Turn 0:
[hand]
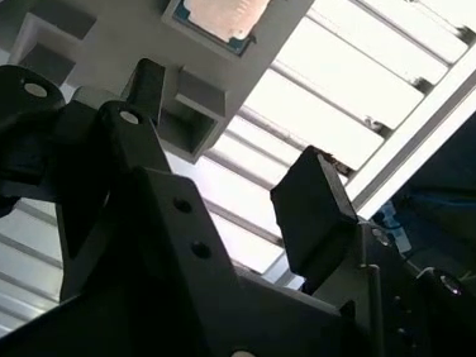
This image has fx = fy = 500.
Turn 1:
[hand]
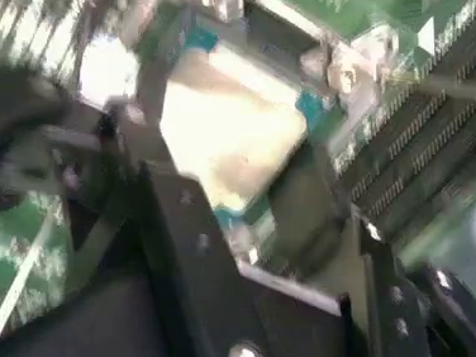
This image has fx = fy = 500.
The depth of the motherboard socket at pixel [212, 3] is 13.6 cm.
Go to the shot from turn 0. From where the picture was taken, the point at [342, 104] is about 34.5 cm away.
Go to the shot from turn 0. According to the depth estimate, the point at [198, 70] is 31.9 cm from the camera.
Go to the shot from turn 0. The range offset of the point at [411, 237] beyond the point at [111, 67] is 114.0 cm.
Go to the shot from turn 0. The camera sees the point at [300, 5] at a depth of 30.0 cm.
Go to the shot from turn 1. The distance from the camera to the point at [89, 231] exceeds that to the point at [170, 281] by 3.3 cm.
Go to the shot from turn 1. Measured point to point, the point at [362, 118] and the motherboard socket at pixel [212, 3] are 5.9 cm apart.
